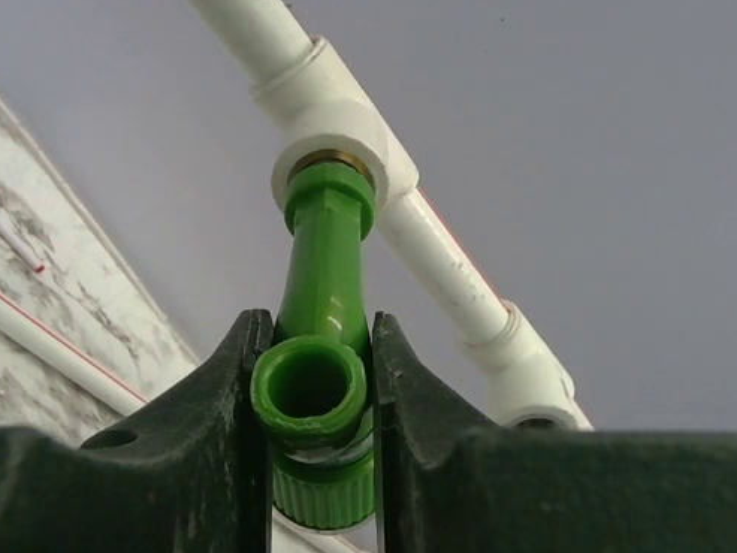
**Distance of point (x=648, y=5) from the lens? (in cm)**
around 51.7 centimetres

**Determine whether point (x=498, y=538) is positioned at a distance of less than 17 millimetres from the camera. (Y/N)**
N

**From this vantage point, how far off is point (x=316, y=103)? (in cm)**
around 19.2 centimetres

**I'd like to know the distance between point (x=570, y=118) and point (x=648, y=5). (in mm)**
around 116 millimetres

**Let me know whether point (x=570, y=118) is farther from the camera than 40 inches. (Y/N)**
N

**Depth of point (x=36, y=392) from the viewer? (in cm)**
around 49.3 centimetres

